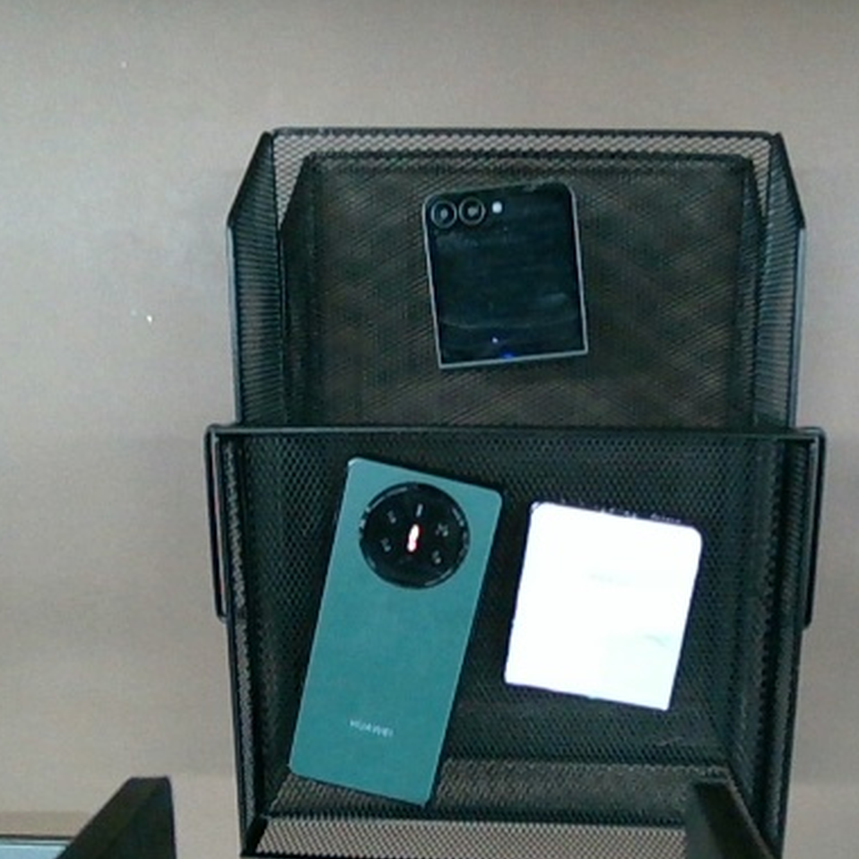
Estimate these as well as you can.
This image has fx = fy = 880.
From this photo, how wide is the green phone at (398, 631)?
68 millimeters.

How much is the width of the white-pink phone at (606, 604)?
74 millimeters.

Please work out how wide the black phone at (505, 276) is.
70 millimeters.

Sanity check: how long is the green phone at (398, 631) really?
152 millimeters.

